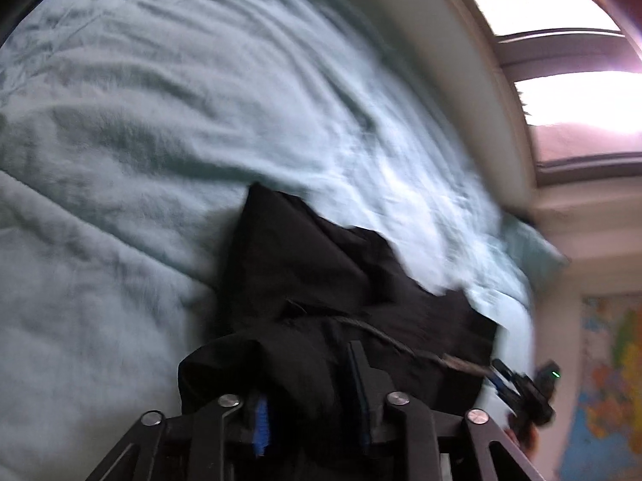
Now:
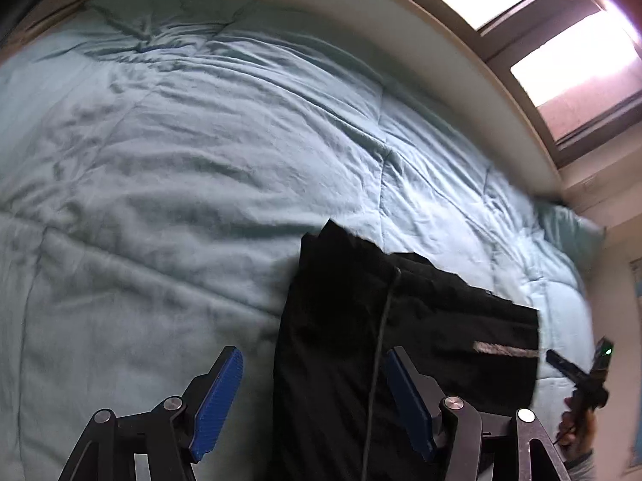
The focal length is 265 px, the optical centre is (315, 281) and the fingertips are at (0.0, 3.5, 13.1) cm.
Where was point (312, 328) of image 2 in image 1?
[252, 303]
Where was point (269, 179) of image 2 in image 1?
[227, 111]
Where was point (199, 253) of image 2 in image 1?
[118, 188]
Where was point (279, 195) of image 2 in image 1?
[234, 132]
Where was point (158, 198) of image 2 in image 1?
[84, 113]
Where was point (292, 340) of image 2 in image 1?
[230, 319]
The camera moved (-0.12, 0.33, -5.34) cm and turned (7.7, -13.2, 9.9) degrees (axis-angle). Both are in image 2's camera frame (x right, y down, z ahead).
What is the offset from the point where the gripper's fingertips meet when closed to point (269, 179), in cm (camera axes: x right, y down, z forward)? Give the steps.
In image 1: (227, 111)
Lens distortion: too large to triangulate
Depth: about 27.0 cm
Right of the camera: about -5.0 cm
Down from the camera: about -11.1 cm
Offset = (right, down, depth) - fingertips = (-5.0, -11.1, 27.0) - (0.0, 3.5, 13.1) = (-5.0, -14.6, 13.9) cm
Would the fingertips close on that exact spot? no
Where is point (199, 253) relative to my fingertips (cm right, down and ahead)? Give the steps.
In image 1: (118, 188)
Lens distortion: too large to triangulate
Depth: about 21.8 cm
Right of the camera: about -10.3 cm
Down from the camera: about -2.4 cm
Offset = (right, down, depth) - fingertips = (-10.3, -2.4, 21.8) - (0.0, 3.5, 13.1) = (-10.3, -5.9, 8.7) cm
Would the fingertips close on that exact spot? no
